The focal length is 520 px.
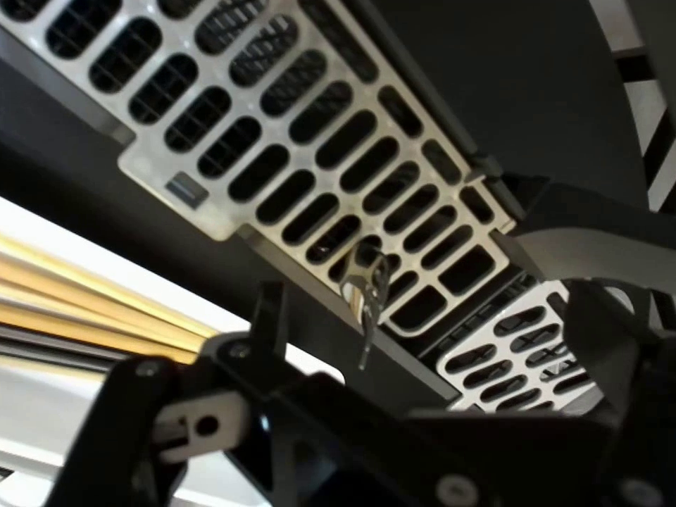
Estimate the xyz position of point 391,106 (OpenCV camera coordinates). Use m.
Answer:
(0.017, -0.047, 0.165)

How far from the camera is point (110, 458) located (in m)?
0.083

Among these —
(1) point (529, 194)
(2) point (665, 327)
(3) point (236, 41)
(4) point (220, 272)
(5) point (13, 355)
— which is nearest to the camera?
(3) point (236, 41)

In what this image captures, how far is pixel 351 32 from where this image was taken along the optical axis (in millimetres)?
148

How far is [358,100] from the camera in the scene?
15.9 centimetres

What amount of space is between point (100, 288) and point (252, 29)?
7.07 inches

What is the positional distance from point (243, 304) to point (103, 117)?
18.7cm

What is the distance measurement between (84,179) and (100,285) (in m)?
0.054

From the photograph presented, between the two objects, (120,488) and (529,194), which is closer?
(120,488)

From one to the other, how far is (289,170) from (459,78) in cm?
23.9

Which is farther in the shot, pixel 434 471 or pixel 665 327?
pixel 665 327

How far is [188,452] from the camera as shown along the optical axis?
0.114 metres

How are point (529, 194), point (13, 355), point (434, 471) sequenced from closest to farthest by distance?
point (434, 471), point (529, 194), point (13, 355)

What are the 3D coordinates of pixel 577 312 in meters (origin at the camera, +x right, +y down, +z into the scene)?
(0.071, 0.017, 0.153)

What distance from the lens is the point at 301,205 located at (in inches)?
6.77

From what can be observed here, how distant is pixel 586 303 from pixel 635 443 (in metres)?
0.076

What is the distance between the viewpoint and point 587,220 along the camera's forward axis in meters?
0.179

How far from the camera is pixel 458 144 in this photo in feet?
0.578

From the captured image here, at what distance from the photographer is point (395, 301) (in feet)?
0.674

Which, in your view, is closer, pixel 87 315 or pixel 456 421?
pixel 456 421

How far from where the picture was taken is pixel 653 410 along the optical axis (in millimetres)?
89

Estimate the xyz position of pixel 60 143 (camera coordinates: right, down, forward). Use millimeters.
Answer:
(-134, -53, 248)

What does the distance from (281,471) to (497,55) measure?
351 mm
